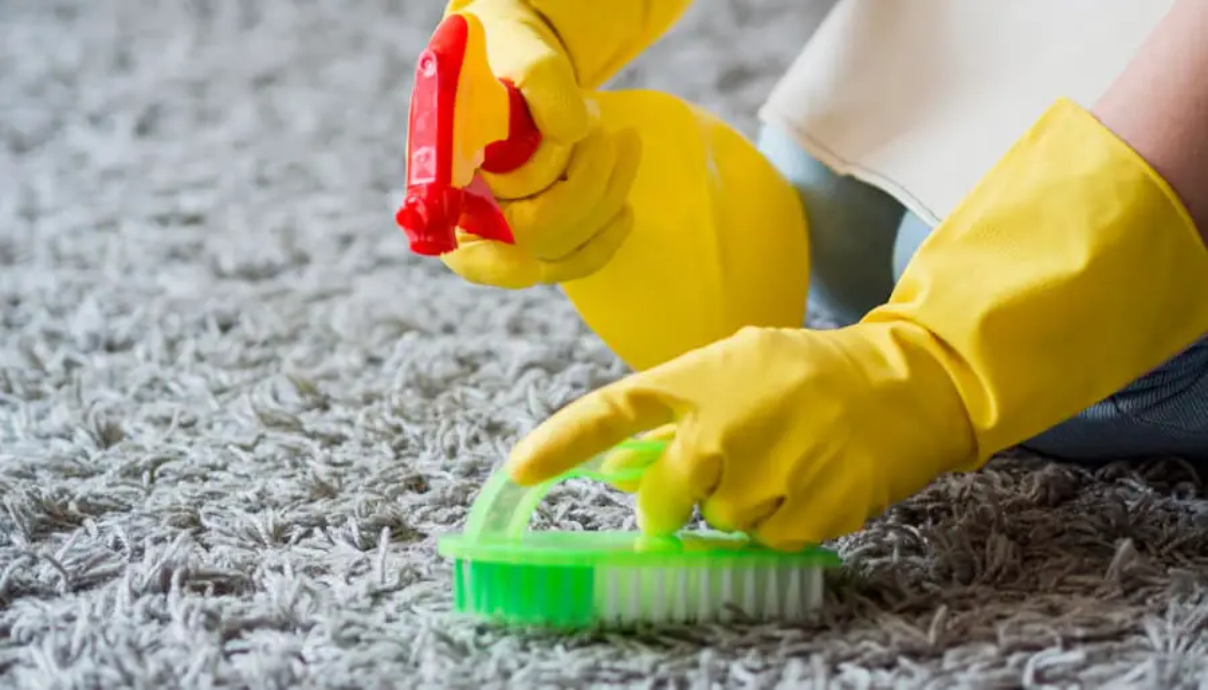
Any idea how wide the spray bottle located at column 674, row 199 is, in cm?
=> Probably around 10.9cm.
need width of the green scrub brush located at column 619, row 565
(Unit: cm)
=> I'd say 7.1cm.
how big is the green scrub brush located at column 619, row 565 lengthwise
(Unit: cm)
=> About 14.9cm.
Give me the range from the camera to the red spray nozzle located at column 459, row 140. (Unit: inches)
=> Estimated at 35.0in.
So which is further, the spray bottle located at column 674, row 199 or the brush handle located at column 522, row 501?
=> The farther one is the spray bottle.
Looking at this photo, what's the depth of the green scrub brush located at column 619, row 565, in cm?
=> 84.1cm or so.
